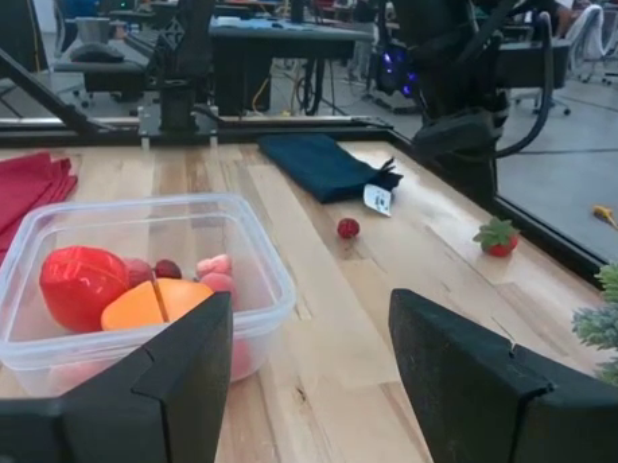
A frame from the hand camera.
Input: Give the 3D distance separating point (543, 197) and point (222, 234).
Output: Roughly 284.5cm.
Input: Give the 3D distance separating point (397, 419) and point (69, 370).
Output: Roughly 19.0cm.
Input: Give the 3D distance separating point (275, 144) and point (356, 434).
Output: Roughly 50.2cm.
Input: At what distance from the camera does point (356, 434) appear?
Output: About 25.8cm.
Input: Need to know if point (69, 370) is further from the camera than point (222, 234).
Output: no
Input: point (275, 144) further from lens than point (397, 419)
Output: yes
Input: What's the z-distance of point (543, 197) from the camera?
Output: That's 279.1cm.
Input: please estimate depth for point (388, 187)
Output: 56.6cm, roughly.
